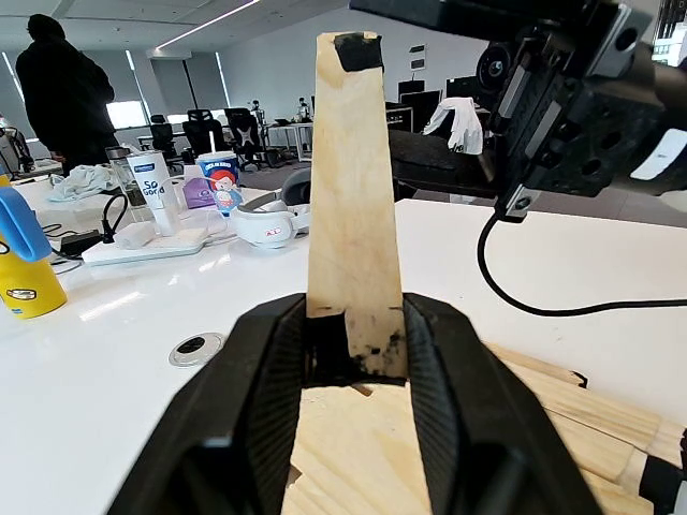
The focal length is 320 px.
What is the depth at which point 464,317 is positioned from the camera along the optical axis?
0.075m

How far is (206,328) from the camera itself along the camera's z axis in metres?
0.405

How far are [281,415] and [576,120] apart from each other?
0.439 ft

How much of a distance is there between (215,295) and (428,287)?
1.014ft

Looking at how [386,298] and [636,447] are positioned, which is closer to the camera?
[386,298]

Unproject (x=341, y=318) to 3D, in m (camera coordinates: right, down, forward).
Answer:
(-0.002, 0.010, 0.091)

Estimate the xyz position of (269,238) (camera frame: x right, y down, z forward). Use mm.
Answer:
(-149, -78, 598)

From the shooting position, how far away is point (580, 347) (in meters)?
0.312

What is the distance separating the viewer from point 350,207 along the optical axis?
10.5 centimetres

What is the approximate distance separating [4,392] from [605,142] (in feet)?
1.756

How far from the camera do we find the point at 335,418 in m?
0.238

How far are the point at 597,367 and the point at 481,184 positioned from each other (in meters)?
0.232

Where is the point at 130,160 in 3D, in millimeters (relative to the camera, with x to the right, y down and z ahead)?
(-567, -311, 840)

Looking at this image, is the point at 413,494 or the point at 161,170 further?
the point at 161,170

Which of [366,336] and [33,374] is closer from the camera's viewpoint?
[366,336]

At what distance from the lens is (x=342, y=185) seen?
0.358 feet

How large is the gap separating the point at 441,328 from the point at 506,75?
0.153 metres

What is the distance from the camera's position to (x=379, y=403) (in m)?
0.246

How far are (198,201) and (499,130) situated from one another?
3.177 ft

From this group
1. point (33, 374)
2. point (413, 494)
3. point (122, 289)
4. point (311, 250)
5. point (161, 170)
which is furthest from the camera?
point (161, 170)

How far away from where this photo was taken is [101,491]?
23.0cm

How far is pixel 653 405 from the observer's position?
0.248m

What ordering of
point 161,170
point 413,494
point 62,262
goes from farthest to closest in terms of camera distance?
point 161,170 → point 62,262 → point 413,494
